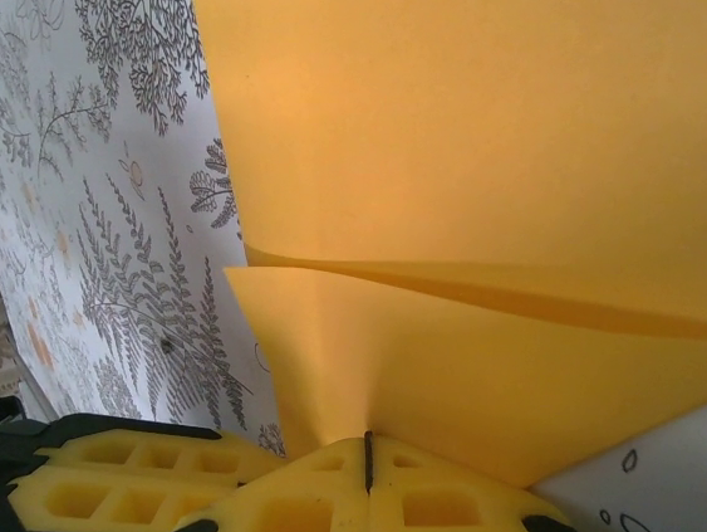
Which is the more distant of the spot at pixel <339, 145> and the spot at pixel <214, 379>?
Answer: The farther one is the spot at pixel <214, 379>.
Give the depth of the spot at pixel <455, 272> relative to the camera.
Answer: Close to 7.0 centimetres.
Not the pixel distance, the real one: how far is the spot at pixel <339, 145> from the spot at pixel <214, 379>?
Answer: Just about 9.3 centimetres.
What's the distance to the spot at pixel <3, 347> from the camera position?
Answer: It's about 59.2 centimetres away.
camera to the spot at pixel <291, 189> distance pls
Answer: Depth: 9.2 centimetres.
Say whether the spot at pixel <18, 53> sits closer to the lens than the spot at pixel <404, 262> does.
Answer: No
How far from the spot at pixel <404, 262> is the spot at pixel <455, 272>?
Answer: About 0.9 centimetres, straight-line.
